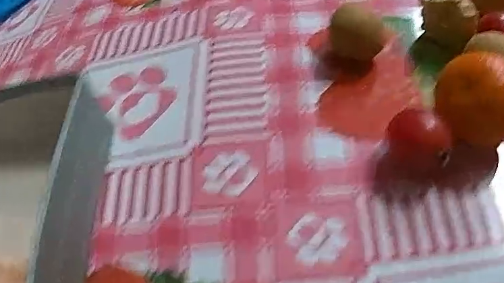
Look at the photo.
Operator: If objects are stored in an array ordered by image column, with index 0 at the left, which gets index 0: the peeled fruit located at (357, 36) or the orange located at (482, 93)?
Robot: the peeled fruit
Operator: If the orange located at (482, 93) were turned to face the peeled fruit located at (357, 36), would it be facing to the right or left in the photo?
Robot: left
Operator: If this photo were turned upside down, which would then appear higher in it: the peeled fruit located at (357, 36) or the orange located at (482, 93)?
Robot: the orange
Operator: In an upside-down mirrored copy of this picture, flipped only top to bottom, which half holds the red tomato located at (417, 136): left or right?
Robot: right
